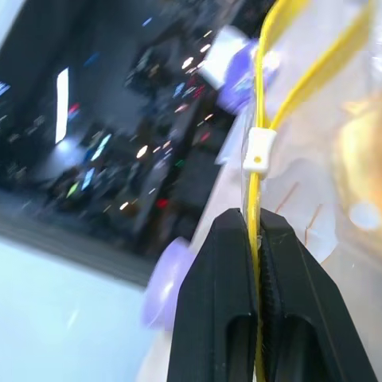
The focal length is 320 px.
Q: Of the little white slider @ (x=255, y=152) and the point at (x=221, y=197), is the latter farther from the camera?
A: Yes
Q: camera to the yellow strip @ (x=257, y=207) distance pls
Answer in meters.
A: Estimated at 0.079 meters.
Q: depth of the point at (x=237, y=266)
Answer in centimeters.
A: Estimated at 6.5 centimeters.
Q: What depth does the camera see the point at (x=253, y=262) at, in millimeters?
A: Its depth is about 71 millimeters.
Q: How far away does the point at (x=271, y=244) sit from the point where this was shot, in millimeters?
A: It's about 71 millimeters away.
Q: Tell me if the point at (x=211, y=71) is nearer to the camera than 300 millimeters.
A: No
